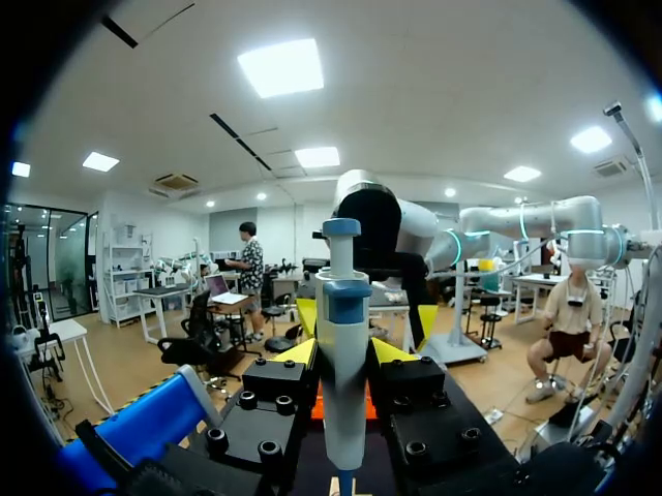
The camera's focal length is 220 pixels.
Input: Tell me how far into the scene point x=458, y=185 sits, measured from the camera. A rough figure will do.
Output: around 3.83 m
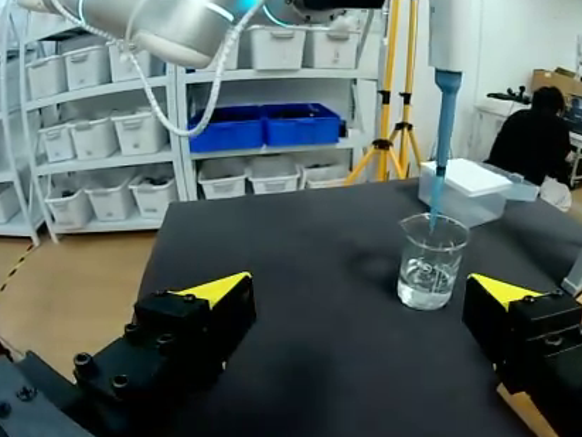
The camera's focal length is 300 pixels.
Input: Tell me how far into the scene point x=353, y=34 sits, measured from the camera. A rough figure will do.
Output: around 1.38 m
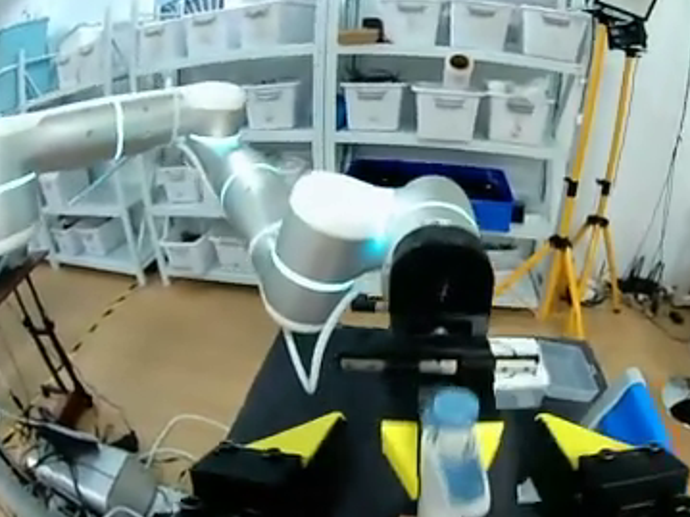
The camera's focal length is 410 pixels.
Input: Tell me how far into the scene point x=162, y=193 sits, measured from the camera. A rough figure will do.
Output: around 2.55 m
